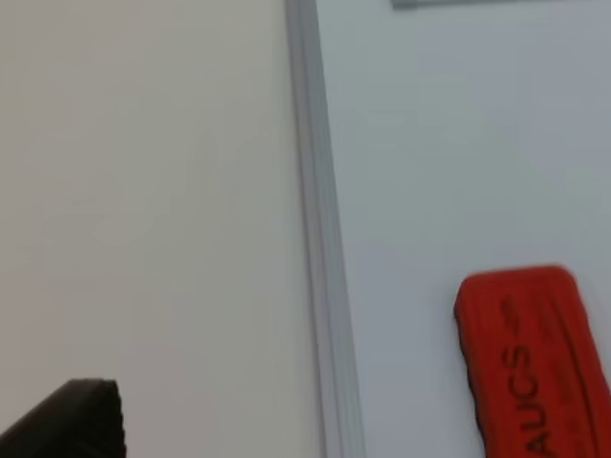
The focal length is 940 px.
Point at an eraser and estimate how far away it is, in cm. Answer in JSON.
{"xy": [542, 393], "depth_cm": 41.2}
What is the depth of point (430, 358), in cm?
44.2
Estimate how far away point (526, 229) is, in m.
0.481
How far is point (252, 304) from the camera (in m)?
0.452
